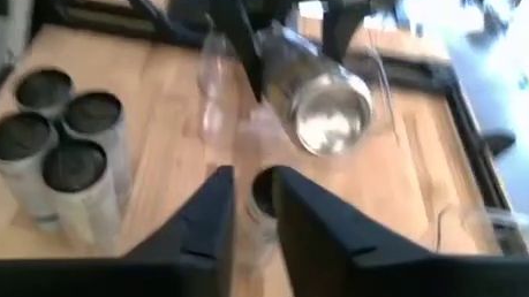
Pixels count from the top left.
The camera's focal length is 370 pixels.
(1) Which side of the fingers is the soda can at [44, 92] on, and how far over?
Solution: Left by 184 millimetres.
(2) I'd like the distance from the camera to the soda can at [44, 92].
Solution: 359 millimetres.
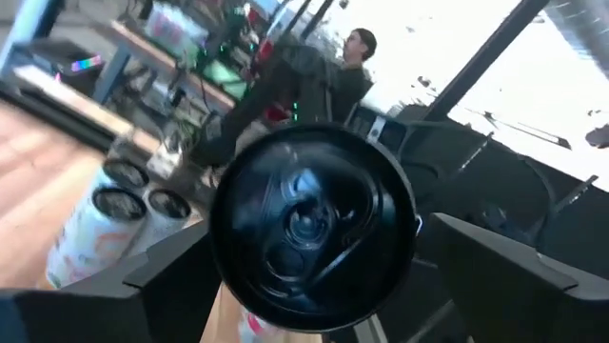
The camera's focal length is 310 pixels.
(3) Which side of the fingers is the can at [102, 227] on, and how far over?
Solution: Left by 216 millimetres.
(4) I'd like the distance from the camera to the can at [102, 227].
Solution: 307 millimetres.
